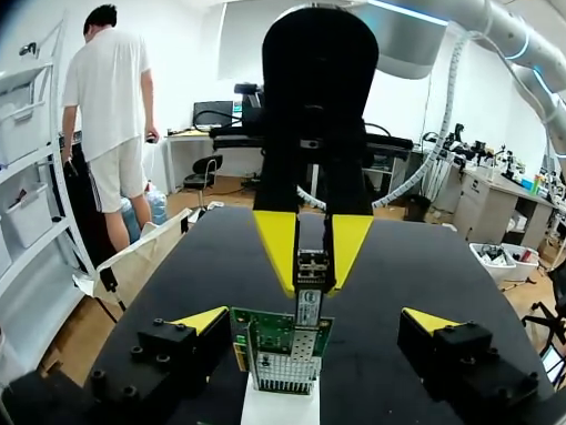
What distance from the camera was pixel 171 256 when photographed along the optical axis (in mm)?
422

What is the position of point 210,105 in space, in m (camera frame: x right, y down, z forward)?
(-0.994, -1.405, 2.771)

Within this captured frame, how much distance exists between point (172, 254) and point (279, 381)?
1.124 feet

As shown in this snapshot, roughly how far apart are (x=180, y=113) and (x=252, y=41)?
1.29 meters

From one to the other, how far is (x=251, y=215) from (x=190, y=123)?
9.319 ft

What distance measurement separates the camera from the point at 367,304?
1.064 feet

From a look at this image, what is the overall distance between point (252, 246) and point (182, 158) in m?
2.73

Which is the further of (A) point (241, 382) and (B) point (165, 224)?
(B) point (165, 224)

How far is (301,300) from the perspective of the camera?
121mm

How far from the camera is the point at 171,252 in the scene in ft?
1.43

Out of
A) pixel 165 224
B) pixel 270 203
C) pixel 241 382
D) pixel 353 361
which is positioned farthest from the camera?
pixel 165 224

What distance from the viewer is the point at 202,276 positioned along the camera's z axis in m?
0.38

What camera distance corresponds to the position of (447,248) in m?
0.45

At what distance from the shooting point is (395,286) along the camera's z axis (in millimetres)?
355

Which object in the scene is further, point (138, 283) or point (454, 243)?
point (138, 283)

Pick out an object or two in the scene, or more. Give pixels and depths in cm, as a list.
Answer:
- boxy metal optical module (311, 272): 11.9 cm
- green board (281, 336): 14.3 cm

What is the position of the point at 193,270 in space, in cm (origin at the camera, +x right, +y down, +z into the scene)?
(-16.4, 10.1, 39.3)

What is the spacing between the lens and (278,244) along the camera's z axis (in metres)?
0.13
